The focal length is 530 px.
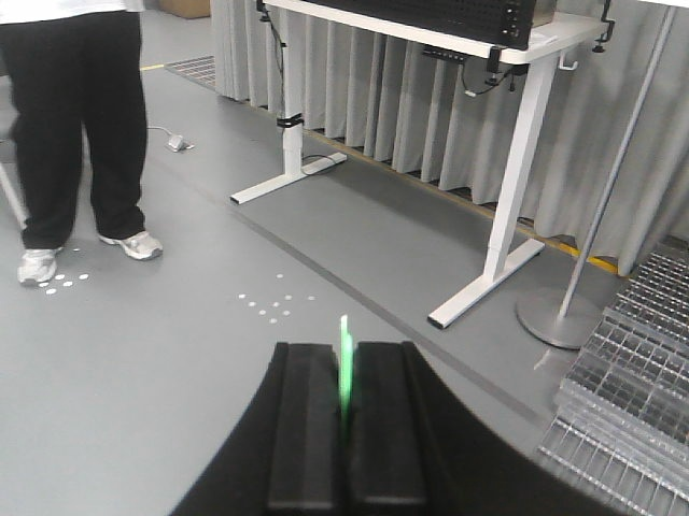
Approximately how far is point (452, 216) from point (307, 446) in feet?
7.04

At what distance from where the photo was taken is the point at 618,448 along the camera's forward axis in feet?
4.12

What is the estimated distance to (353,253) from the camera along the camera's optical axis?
1.94m

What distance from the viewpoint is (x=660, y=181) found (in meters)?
1.67

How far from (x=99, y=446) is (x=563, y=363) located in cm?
123.7

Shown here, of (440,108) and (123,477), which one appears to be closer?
(123,477)

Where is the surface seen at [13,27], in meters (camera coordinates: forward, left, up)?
(1.311, 0.812, 0.532)

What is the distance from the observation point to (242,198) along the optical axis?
7.230ft

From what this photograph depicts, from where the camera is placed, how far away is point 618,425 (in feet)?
4.12

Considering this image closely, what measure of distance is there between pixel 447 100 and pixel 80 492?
1.78m

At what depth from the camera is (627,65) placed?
1.67 m

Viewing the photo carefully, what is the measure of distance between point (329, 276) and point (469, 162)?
2.713ft

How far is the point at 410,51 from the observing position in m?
2.14

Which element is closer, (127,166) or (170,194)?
(127,166)

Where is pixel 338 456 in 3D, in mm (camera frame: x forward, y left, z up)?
(85, 1, -34)

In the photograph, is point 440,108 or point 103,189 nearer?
point 103,189

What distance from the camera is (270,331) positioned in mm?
1584

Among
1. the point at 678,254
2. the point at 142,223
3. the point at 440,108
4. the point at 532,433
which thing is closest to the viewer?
the point at 532,433

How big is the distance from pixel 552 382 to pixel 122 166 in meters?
1.47

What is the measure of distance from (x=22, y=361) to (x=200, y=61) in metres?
2.82

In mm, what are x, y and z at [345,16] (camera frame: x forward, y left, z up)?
(1483, -3, 631)

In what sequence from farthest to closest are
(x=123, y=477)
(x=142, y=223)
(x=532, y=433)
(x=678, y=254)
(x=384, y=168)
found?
1. (x=384, y=168)
2. (x=142, y=223)
3. (x=678, y=254)
4. (x=532, y=433)
5. (x=123, y=477)

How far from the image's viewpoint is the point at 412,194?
2.32 m
